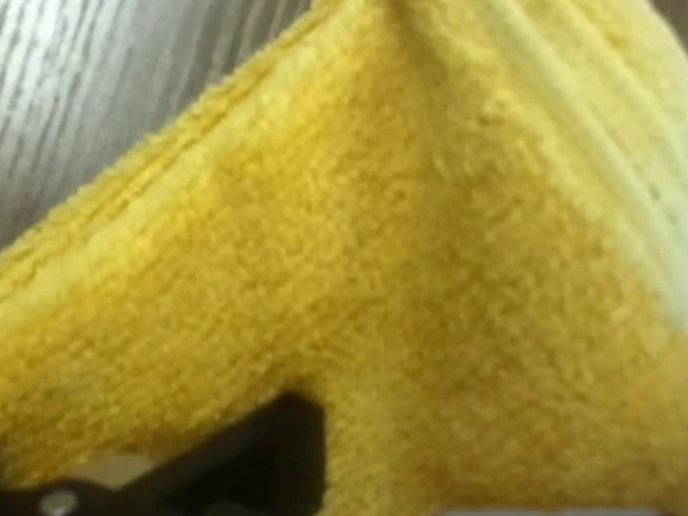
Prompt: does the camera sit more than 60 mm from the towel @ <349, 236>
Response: Yes.

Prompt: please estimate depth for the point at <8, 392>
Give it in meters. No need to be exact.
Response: Approximately 0.12 m.

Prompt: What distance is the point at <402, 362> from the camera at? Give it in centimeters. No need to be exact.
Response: It's about 13 cm away.

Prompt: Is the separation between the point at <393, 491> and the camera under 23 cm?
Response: Yes.

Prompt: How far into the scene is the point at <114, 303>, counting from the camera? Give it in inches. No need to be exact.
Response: Roughly 5 in.

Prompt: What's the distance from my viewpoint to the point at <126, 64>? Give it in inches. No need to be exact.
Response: Estimated at 5 in.

